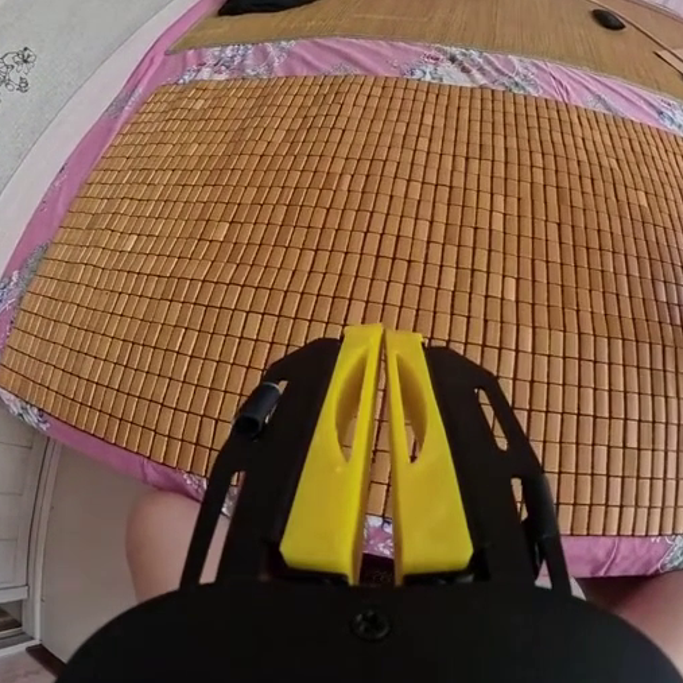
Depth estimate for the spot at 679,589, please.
About 337 millimeters.

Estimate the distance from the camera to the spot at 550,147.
About 645 millimeters.

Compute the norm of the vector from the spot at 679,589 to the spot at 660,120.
About 1046 millimeters.

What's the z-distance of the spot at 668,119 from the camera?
About 642 millimeters.

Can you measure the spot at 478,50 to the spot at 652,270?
About 745 millimeters.

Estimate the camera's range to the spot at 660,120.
About 642 millimeters.

